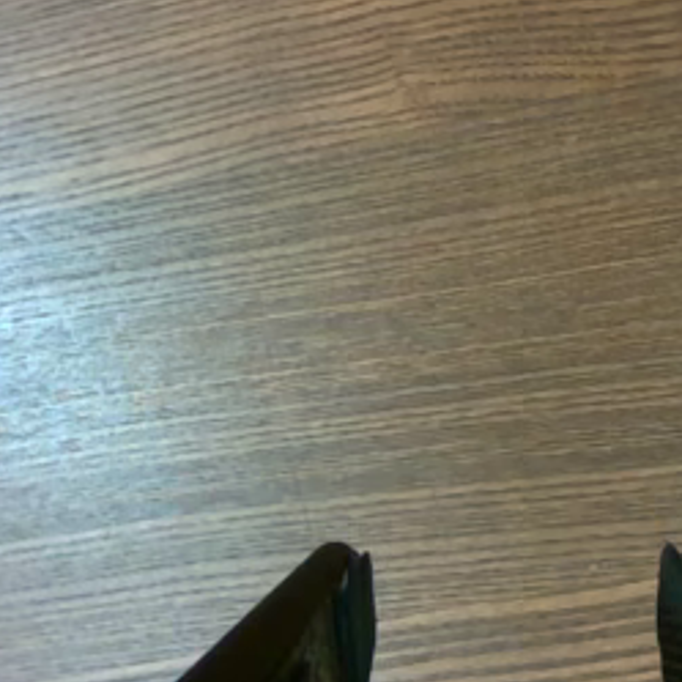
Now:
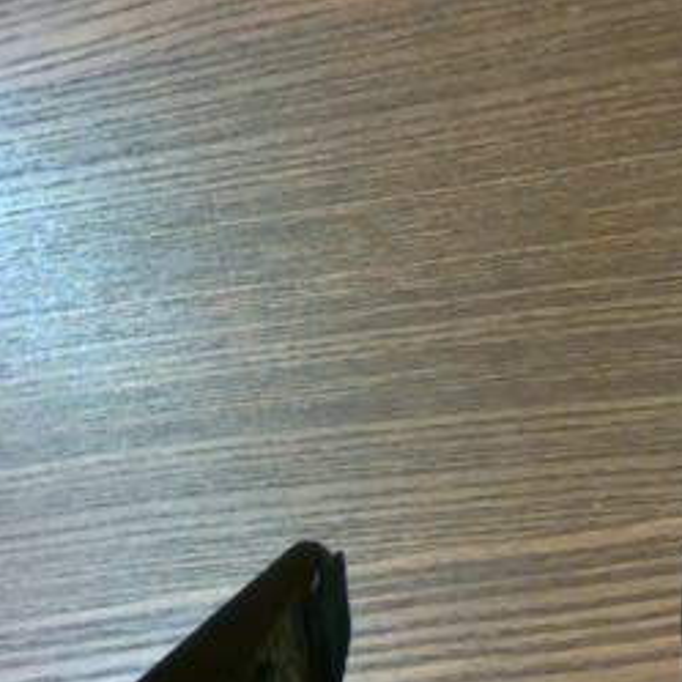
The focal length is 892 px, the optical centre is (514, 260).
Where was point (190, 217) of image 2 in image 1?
[242, 312]
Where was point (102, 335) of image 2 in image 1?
[161, 413]
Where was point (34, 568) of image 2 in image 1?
[88, 626]
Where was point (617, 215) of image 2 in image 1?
[608, 310]
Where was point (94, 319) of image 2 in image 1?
[154, 399]
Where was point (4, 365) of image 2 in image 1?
[73, 440]
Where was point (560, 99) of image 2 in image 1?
[558, 213]
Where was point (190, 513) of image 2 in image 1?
[231, 575]
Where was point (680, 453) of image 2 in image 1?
[665, 519]
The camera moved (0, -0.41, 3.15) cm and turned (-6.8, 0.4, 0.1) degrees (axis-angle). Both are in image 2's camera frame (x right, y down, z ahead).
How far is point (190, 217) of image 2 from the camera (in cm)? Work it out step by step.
Same point in image 1: (242, 312)
Lens distortion: small
With the camera's turn undone = (242, 312) rotated by (6.8, -0.4, -0.1) degrees = (235, 206)
Disparity in x = 235 - 190 = 45 px
Pixels from centre = 235 - 514 = -279 px
Depth = (focal length * move right - pixels from centre * move ahead) / disparity = (892 * 0 - (-279) * 3.15) / 45 = (0 - (-878.85)) / 45 = 878.85 / 45 = 19.5 cm
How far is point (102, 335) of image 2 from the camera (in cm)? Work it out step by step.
Same point in image 1: (161, 413)
Lens distortion: small
With the camera's turn undone = (161, 413) rotated by (6.8, -0.4, -0.1) degrees = (159, 307)
Disparity in x = 159 - 102 = 57 px
Pixels from centre = 159 - 514 = -355 px
Depth = (focal length * move right - pixels from centre * move ahead) / disparity = (892 * 0 - (-355) * 3.15) / 57 = (0 - (-1118.25)) / 57 = 1118.25 / 57 = 19.6 cm
